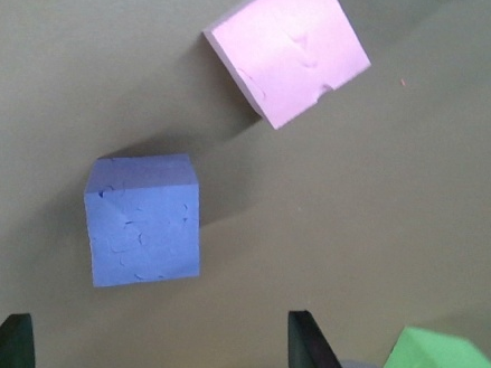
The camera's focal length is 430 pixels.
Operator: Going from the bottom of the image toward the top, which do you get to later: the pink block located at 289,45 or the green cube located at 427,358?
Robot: The pink block.
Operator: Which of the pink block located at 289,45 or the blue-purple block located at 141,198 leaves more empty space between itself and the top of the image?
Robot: The blue-purple block.
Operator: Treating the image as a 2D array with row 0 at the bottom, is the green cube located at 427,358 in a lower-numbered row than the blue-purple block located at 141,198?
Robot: Yes.
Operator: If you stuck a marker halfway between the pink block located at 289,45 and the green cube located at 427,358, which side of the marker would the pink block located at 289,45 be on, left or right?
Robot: Left.
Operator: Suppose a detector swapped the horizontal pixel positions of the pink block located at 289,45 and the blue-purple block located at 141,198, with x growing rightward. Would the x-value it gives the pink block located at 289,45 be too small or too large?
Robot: Too small.
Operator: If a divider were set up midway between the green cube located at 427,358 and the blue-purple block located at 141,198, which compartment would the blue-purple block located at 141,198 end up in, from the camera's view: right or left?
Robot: Left.
